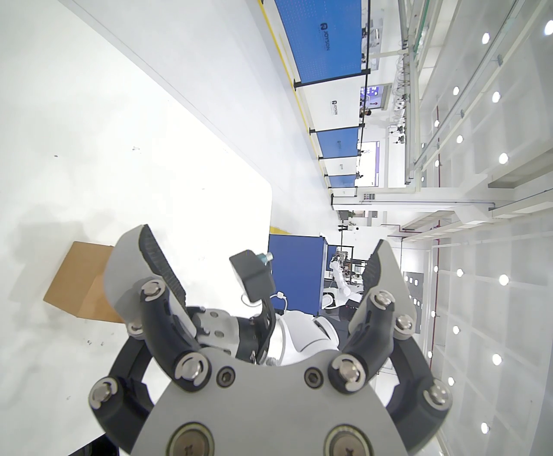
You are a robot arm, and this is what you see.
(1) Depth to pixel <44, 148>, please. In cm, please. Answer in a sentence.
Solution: The depth of pixel <44, 148> is 22.5 centimetres.
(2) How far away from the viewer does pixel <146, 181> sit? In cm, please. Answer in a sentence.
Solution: The picture puts pixel <146, 181> at a depth of 35.7 centimetres.
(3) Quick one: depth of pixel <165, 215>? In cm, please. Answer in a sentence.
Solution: The distance between the lens and pixel <165, 215> is 40.1 centimetres.
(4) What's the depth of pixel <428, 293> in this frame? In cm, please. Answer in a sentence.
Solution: The camera is separated from pixel <428, 293> by 664.9 centimetres.
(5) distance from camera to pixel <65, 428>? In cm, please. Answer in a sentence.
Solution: The z-distance from the camera to pixel <65, 428> is 24.3 centimetres.
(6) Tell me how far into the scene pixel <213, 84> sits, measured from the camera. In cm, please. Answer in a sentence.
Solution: From the lens, pixel <213, 84> is about 152.1 centimetres away.
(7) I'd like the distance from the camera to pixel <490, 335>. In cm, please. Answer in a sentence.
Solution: Pixel <490, 335> is at a depth of 472.8 centimetres.
